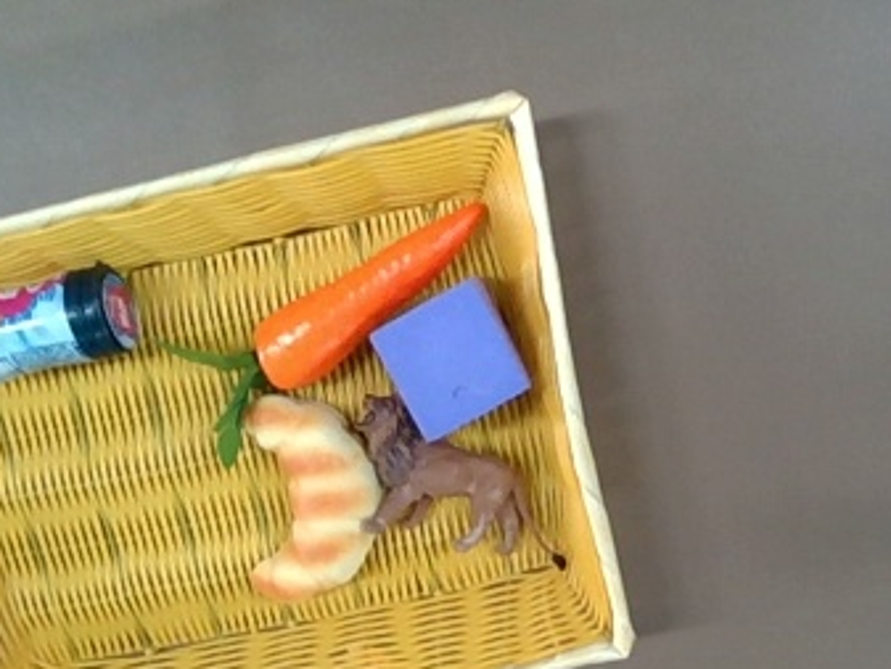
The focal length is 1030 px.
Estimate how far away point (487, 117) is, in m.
0.489
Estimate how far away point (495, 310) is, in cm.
55.0
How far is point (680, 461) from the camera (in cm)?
58.3
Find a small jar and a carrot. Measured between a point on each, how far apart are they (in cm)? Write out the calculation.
Small jar: pixel (70, 318), depth ≈ 51.5 cm
Carrot: pixel (305, 339), depth ≈ 53.0 cm
Offset in the image plane ≈ 11.6 cm
Depth offset = 53.0 − 51.5 = 1.5 cm
Distance = √(offset in the image plane² + depth offset²) = √(11.6² + 1.5²) = 11.7 cm
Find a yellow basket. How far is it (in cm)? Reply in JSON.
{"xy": [64, 543], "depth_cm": 58.9}
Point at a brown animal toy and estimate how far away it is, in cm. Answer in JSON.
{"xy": [416, 469], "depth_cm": 54.5}
